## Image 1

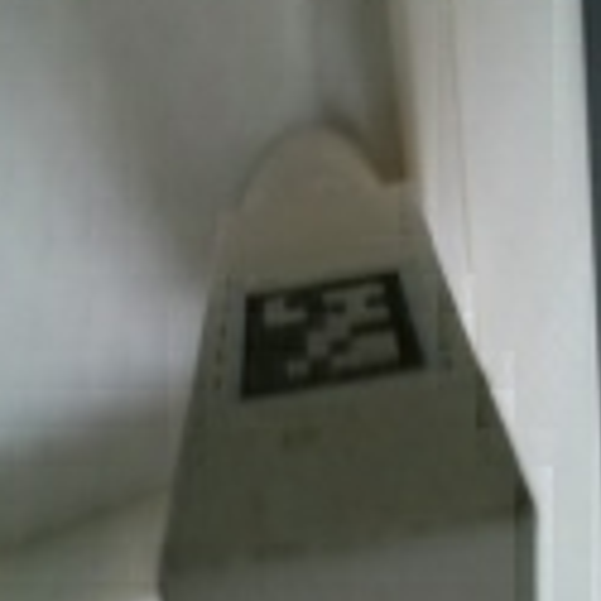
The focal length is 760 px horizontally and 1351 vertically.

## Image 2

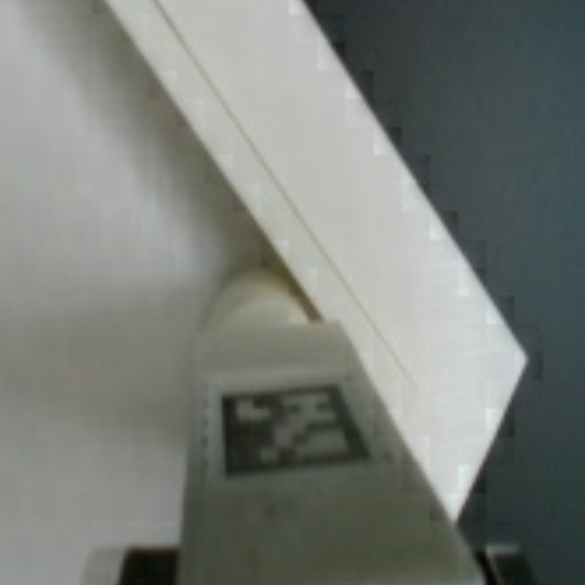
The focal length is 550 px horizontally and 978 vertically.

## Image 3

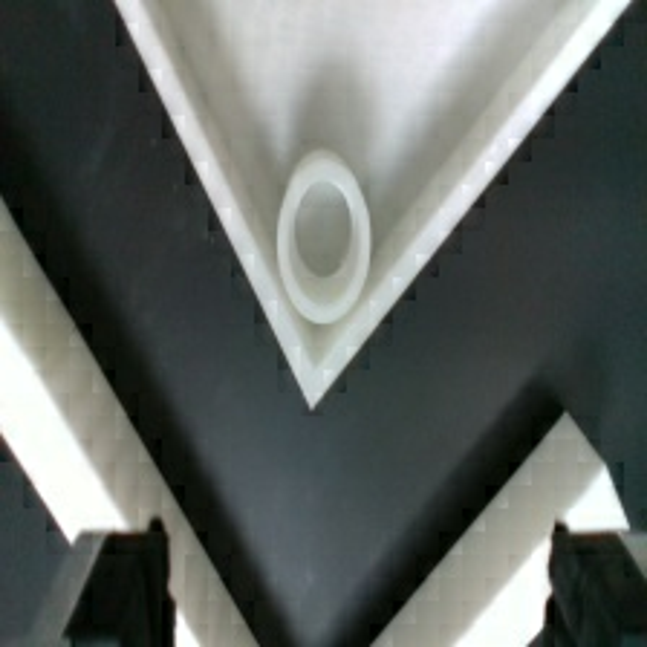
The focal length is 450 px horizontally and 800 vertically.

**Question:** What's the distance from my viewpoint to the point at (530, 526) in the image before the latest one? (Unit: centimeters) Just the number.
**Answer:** 17.5

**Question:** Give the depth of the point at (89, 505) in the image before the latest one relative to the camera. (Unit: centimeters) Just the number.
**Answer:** 14.9

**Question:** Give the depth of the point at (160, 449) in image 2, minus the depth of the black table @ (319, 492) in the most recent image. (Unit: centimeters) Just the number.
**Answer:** -5.2

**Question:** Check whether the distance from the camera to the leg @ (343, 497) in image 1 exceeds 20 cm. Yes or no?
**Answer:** no

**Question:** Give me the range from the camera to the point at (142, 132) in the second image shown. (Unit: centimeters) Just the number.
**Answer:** 14.3

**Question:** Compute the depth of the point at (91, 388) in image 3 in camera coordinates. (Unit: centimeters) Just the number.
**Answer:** 17.3

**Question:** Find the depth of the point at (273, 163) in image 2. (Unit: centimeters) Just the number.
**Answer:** 12.3

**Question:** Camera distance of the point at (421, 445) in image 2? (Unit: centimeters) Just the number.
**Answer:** 13.5

